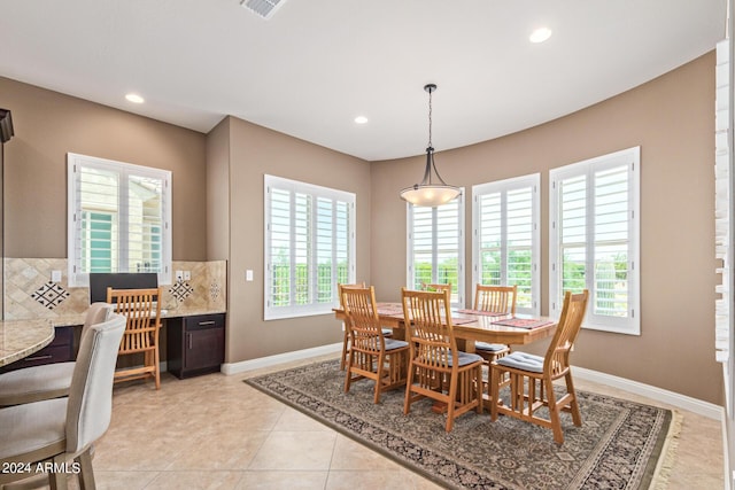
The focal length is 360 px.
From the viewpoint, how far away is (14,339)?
194 cm

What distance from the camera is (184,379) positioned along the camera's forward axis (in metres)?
3.97

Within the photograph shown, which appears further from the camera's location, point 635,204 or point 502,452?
point 635,204

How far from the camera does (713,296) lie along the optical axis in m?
2.96

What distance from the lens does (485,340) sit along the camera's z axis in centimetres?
270

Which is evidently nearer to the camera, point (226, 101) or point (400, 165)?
point (226, 101)

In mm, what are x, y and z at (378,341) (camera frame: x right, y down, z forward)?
(105, 927, 3418)

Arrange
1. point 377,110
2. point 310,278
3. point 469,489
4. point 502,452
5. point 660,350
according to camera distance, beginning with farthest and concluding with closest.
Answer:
point 310,278
point 377,110
point 660,350
point 502,452
point 469,489

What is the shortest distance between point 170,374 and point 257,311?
1.19 m

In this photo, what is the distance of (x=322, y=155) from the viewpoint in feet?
17.7

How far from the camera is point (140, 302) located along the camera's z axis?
11.5ft

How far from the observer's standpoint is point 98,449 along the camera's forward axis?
2.46 metres

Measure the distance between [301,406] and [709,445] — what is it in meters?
3.04

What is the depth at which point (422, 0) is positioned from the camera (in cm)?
236

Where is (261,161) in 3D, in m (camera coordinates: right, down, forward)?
(-1.37, -1.08, 4.60)

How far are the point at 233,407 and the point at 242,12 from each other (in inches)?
125

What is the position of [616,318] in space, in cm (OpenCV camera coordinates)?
(258, 76, 369)

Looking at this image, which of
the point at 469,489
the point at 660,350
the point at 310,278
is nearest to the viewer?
the point at 469,489

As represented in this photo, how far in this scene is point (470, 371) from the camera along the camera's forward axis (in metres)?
2.96

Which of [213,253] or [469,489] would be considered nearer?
[469,489]

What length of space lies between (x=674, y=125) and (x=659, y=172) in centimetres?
43

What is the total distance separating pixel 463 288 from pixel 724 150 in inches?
159

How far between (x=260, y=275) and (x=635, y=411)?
161 inches
